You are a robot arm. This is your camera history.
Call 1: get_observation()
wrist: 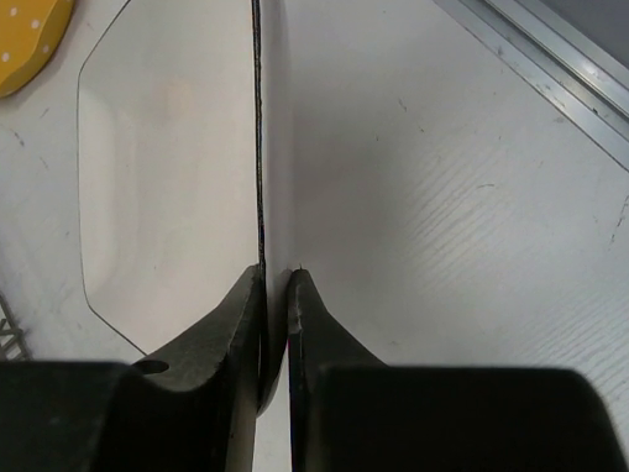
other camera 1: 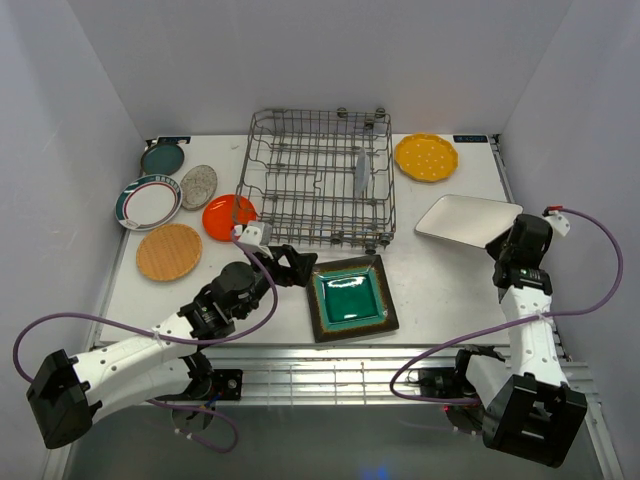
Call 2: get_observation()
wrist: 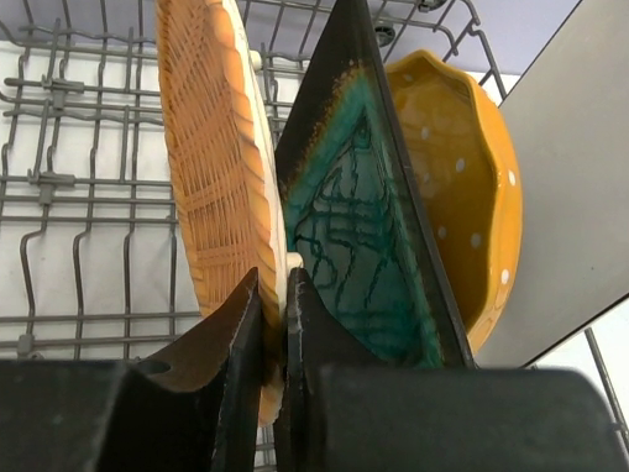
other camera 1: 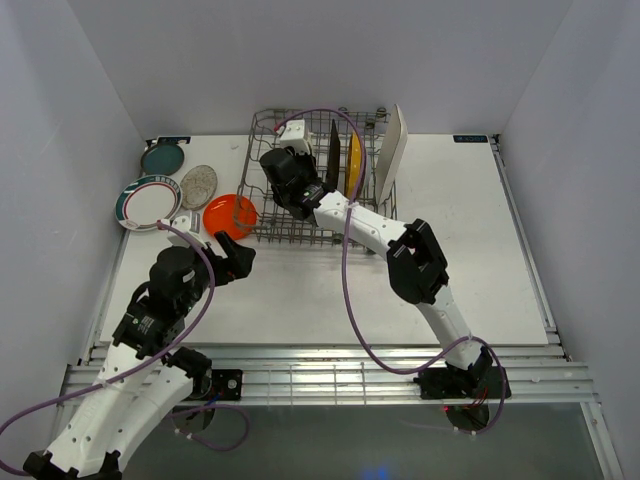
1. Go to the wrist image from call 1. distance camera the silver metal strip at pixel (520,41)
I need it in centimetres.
Depth: 27 centimetres.
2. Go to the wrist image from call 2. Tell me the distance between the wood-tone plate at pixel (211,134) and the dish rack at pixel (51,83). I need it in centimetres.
~23 centimetres
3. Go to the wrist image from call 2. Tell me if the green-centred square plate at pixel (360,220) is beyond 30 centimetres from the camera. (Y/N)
N
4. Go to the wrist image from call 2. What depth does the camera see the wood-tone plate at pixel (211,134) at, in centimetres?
I'd say 21 centimetres.
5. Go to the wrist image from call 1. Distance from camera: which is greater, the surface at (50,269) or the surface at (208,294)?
I'd go with the surface at (50,269).
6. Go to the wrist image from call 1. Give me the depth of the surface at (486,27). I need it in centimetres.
The depth is 27 centimetres.
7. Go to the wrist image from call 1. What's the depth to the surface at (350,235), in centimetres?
It's about 28 centimetres away.
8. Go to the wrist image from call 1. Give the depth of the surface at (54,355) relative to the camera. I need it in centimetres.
35 centimetres.
